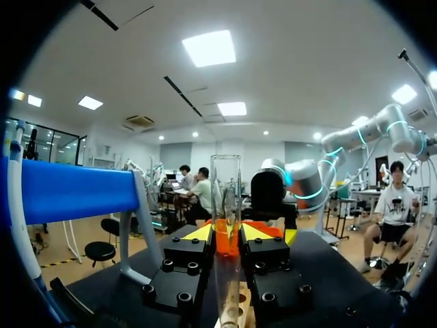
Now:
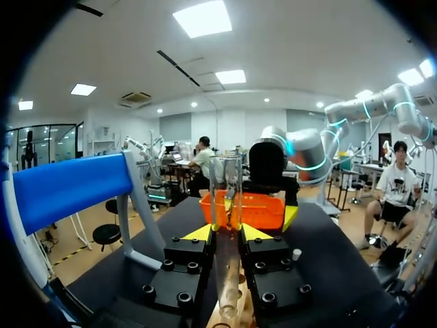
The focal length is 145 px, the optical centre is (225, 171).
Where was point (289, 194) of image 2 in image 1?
[289, 219]
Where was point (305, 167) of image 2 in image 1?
[303, 196]
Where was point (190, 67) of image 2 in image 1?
[194, 96]
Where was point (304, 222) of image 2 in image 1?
[303, 247]
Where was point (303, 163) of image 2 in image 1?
[301, 192]
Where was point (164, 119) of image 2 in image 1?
[165, 147]
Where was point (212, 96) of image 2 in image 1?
[212, 127]
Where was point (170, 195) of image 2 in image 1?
[166, 223]
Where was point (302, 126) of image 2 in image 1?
[300, 157]
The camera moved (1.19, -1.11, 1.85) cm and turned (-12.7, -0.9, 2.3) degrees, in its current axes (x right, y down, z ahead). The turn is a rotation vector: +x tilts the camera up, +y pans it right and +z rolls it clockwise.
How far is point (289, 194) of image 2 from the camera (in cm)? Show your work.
In image 1: (289, 219)
Lens distortion: too large to triangulate
Depth ~ 23.7 cm
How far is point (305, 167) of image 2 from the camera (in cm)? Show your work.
In image 1: (303, 196)
Lens distortion: too large to triangulate
Depth ~ 38.0 cm
